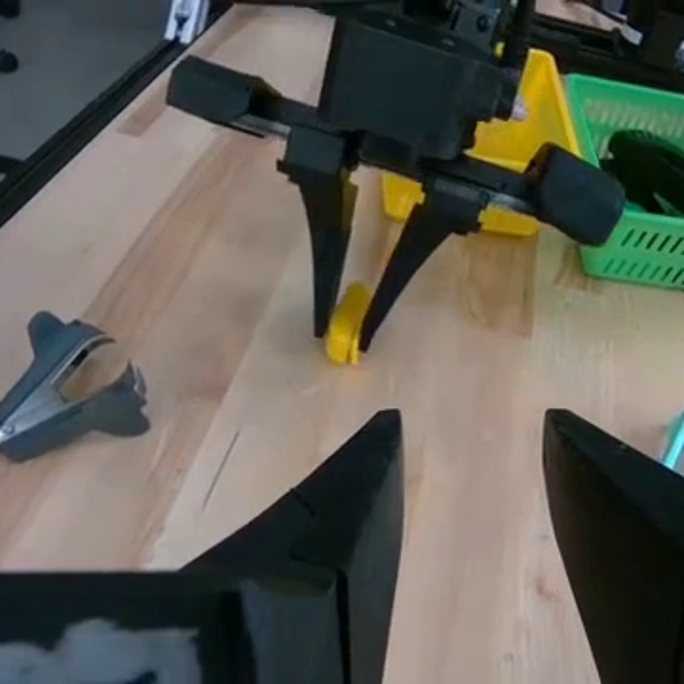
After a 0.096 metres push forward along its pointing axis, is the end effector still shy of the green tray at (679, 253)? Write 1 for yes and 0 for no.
1
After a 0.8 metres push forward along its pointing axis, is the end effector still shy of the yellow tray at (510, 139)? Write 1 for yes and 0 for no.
0
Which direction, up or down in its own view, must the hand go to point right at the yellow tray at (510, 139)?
I'd say up.
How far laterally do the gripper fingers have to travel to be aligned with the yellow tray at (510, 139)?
0.044 metres right or so.
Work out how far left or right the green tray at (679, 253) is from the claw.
Looks like 0.123 metres right.
